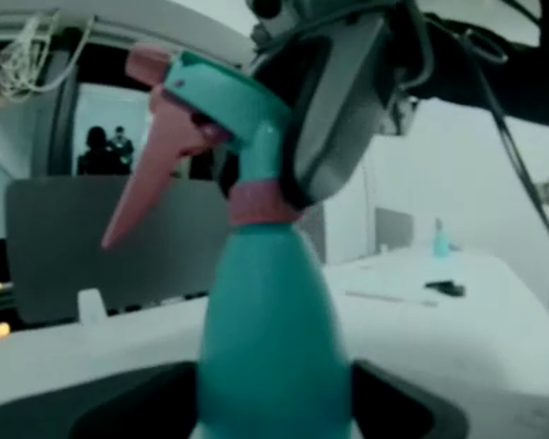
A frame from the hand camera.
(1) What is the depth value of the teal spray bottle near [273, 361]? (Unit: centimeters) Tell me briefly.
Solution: Roughly 5.7 cm.
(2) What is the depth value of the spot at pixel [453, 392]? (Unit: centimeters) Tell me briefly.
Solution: Roughly 10.4 cm.
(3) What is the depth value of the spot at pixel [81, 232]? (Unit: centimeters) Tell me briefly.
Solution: Roughly 28.6 cm.
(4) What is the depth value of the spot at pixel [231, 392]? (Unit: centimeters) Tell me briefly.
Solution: Roughly 5.5 cm.
